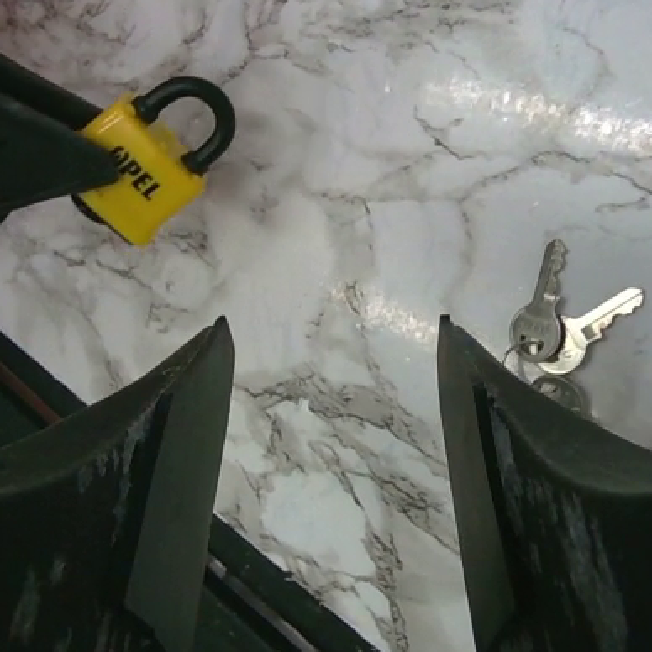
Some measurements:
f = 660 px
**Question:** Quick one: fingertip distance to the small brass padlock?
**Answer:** ~0.122m

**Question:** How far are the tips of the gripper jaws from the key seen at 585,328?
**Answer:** ~0.099m

